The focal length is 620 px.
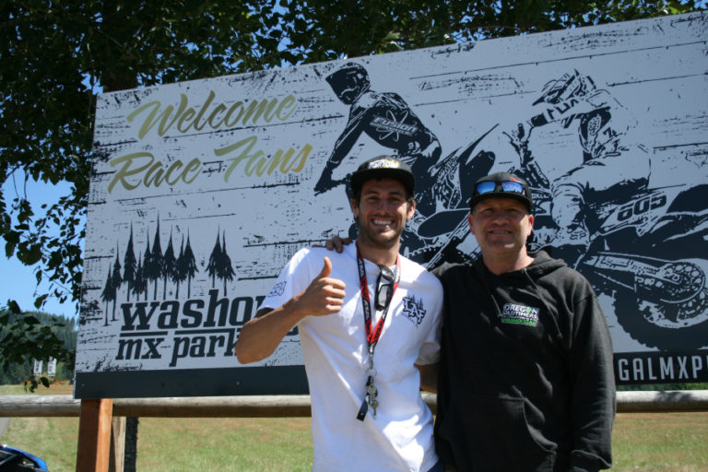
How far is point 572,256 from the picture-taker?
316cm

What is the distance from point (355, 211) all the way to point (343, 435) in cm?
89

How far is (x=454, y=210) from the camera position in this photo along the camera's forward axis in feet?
11.0

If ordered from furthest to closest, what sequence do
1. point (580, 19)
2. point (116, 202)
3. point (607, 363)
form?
point (580, 19) → point (116, 202) → point (607, 363)

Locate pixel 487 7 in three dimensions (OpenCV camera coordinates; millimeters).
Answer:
(1444, -2473, 6699)

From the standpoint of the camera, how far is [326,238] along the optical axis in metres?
3.49

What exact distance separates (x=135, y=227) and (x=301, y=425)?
52.5 feet

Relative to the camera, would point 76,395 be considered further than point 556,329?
Yes

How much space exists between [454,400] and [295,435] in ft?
46.8

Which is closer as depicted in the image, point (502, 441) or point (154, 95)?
point (502, 441)

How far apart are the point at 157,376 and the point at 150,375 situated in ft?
0.15

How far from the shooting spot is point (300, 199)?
141 inches

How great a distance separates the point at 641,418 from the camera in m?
18.1

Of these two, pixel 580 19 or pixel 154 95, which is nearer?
pixel 154 95

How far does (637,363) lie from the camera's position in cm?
301

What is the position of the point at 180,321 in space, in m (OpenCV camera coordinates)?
(-1.02, 0.50, 3.63)

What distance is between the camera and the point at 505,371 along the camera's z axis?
6.91 feet

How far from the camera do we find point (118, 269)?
12.5 feet

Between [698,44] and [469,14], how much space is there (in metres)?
3.95

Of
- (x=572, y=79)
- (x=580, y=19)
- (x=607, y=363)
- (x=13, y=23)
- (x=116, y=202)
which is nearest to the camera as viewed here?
(x=607, y=363)

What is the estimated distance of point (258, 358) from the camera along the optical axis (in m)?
2.21

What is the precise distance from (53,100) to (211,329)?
323 centimetres

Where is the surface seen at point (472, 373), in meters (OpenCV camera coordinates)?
(0.42, 0.48, 2.17)
